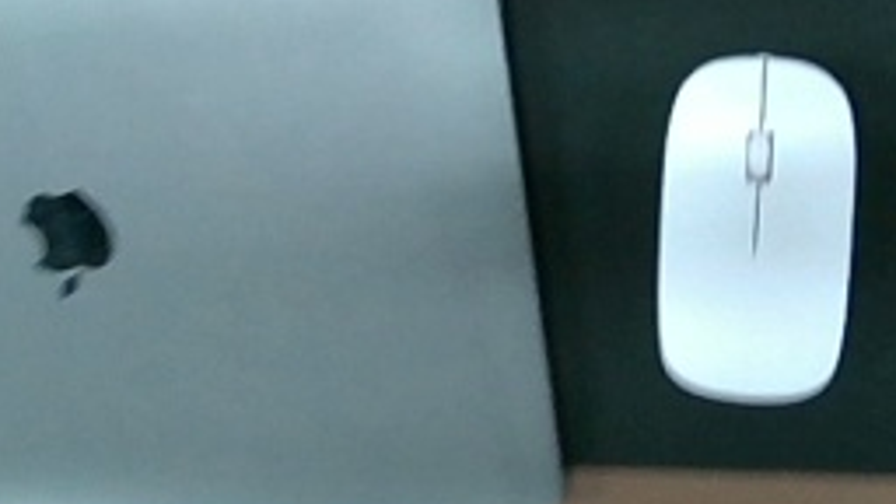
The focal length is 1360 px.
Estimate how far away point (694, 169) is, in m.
0.409
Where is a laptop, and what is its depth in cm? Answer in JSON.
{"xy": [127, 222], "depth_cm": 43.9}
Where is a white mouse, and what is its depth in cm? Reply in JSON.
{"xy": [757, 187], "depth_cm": 40.6}
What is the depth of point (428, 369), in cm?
44.1
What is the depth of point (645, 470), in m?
0.456
